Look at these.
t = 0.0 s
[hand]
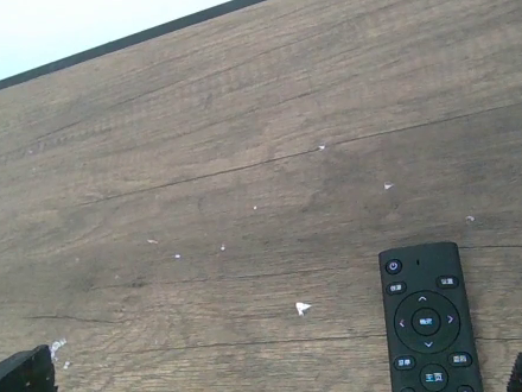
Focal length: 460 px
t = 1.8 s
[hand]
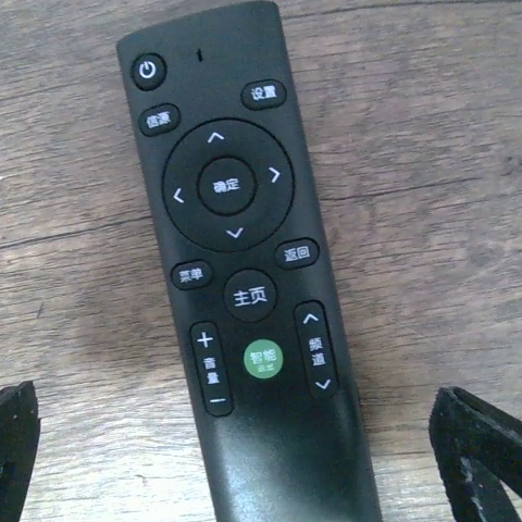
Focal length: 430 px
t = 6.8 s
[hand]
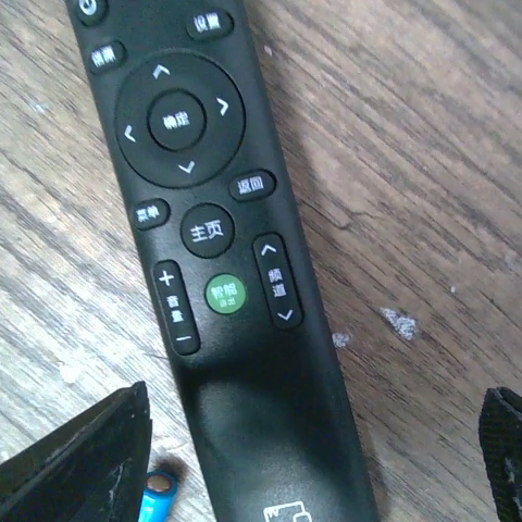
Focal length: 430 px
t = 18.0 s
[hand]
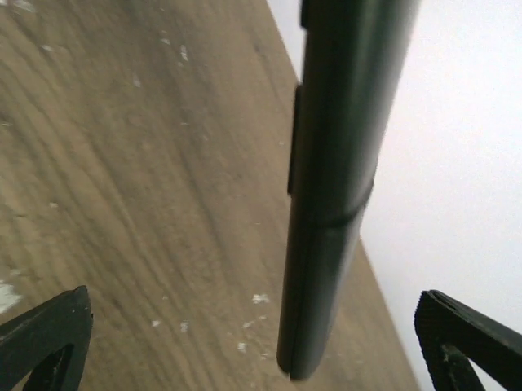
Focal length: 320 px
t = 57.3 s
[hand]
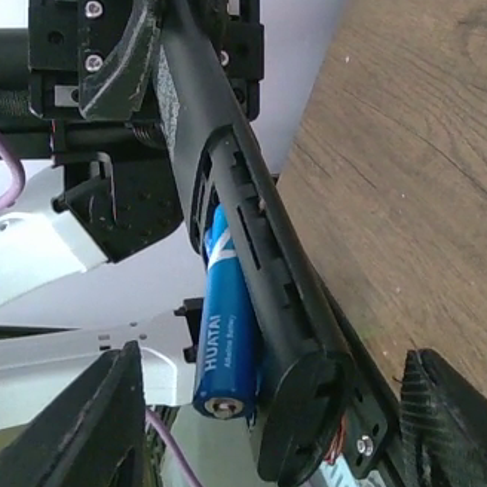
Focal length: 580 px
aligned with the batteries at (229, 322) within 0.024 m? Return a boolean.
True

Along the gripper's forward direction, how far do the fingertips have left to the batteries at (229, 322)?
About 0.007 m along the axis.

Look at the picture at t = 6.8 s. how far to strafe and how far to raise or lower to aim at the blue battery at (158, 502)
Go 0.044 m to the left and 0.031 m down.

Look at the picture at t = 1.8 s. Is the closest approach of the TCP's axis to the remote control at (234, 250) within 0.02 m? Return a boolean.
False

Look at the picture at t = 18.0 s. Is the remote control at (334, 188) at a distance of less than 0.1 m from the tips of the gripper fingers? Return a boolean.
True

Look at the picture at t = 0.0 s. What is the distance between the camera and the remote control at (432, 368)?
Estimated at 0.207 m.

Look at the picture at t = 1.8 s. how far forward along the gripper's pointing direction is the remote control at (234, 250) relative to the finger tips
0.016 m ahead.

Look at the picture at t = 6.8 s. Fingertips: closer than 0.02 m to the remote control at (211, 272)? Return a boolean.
False

